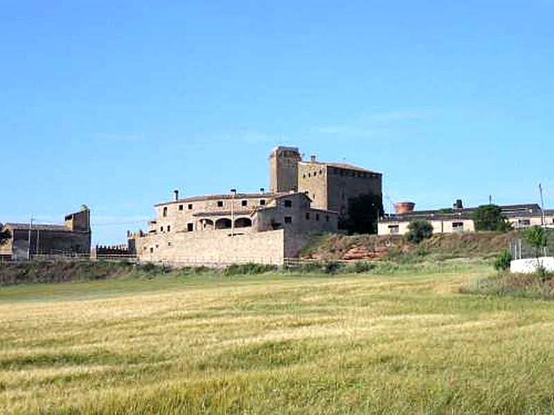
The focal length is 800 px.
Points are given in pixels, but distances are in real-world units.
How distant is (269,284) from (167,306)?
17.4m

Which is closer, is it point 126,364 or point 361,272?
point 126,364

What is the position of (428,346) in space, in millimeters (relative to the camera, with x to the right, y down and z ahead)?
(2548, 2350, 13453)

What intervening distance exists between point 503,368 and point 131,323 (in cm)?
1150

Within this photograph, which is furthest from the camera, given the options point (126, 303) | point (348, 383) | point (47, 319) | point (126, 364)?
point (126, 303)

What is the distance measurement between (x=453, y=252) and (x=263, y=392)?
6277 cm

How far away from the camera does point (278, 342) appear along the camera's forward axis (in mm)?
14820

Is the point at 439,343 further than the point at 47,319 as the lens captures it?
No

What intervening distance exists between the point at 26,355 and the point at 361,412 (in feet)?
24.7

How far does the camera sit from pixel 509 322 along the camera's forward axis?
17.9m

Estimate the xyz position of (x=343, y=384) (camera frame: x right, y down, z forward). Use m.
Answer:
(0.84, 2.24, 10.06)

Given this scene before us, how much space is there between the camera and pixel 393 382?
1015 cm

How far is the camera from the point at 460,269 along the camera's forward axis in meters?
50.7

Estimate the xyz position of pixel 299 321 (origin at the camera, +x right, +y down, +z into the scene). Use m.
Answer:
(0.55, 2.79, 19.55)

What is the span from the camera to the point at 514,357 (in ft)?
39.3

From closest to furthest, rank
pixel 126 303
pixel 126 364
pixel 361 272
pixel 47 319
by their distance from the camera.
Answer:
pixel 126 364 → pixel 47 319 → pixel 126 303 → pixel 361 272

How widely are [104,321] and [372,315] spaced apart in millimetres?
7113

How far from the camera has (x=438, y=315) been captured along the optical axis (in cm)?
2023

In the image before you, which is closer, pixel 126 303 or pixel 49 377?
pixel 49 377

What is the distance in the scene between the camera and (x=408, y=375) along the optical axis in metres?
10.7

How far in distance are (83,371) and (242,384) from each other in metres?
3.09

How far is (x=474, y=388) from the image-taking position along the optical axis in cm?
987

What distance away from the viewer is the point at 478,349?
1302 centimetres
